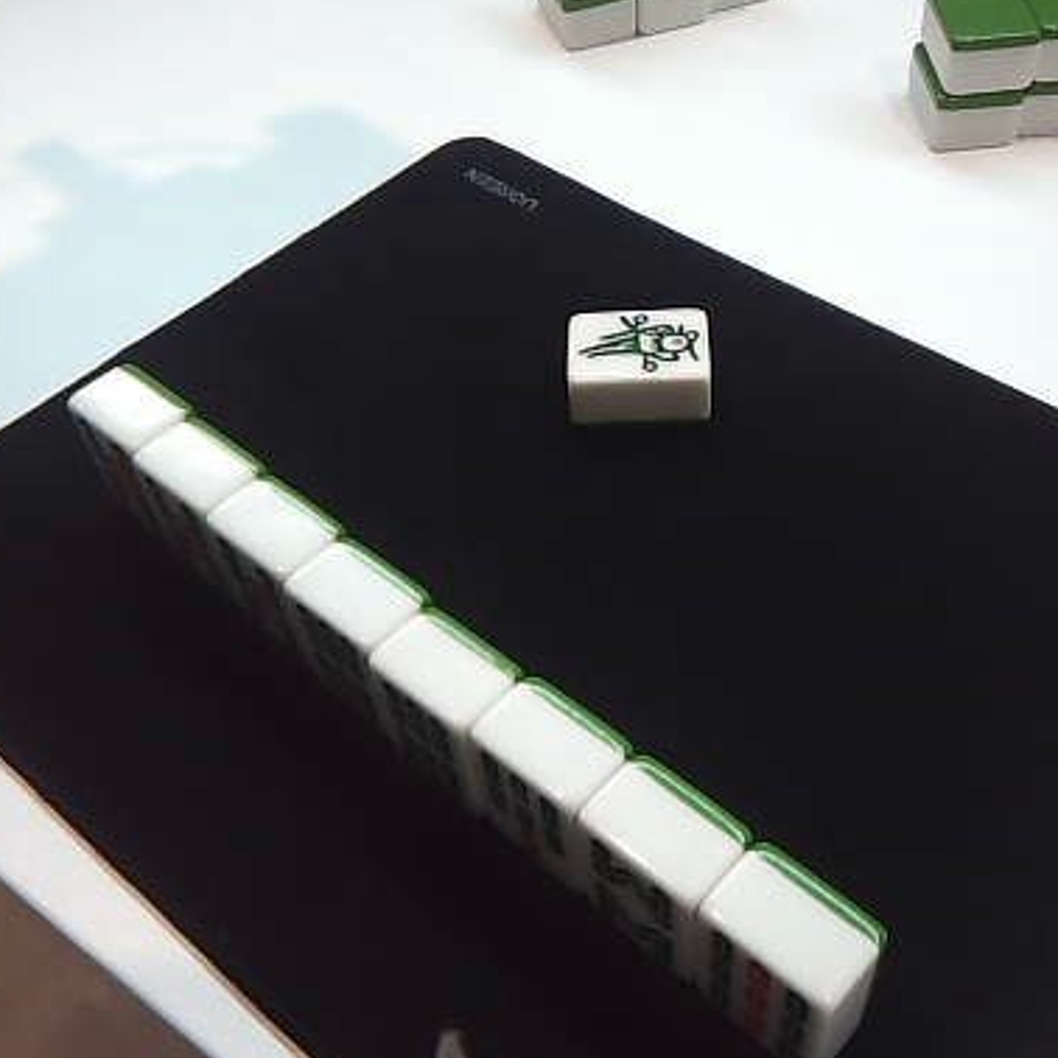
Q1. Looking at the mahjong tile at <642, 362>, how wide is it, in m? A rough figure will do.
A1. 0.04 m

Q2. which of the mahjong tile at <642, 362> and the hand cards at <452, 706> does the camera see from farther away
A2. the mahjong tile

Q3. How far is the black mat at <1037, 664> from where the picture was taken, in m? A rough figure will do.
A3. 0.34 m

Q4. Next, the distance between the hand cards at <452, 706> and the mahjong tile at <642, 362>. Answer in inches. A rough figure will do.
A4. 6 in

